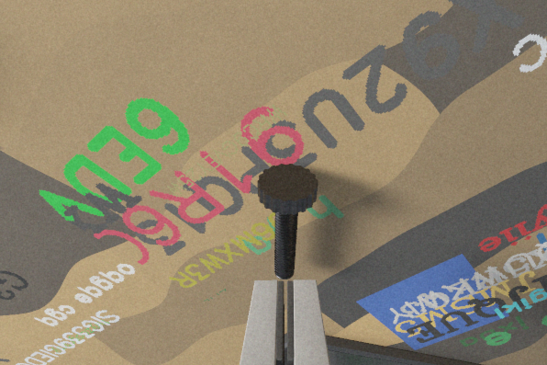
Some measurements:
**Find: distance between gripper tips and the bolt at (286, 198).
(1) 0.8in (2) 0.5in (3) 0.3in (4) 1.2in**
(4) 1.2in

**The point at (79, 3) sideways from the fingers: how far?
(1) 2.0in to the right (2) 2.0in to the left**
(2) 2.0in to the left

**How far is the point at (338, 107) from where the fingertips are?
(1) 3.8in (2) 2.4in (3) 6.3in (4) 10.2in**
(2) 2.4in

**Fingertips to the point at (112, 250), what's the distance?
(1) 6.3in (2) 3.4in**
(2) 3.4in

